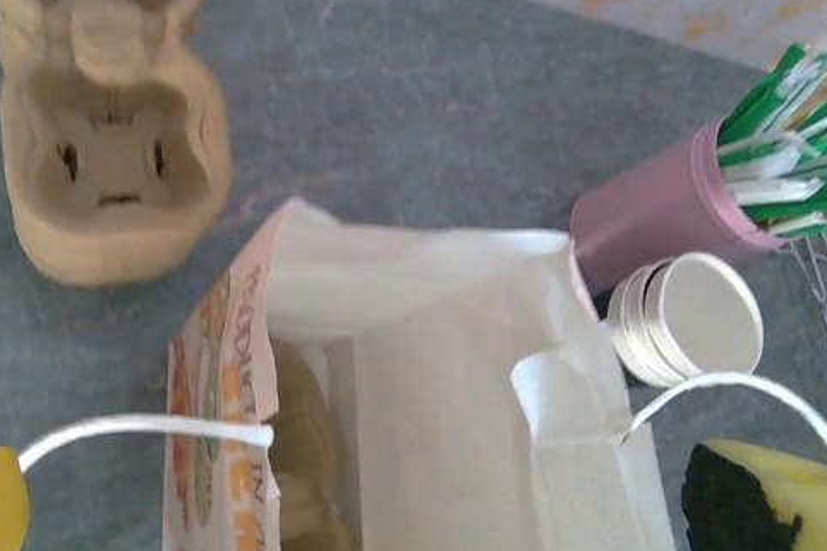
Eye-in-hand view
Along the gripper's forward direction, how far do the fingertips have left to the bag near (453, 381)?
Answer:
194 mm
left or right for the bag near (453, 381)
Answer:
right
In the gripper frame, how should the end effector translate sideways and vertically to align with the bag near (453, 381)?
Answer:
50 mm to the right, then 138 mm down
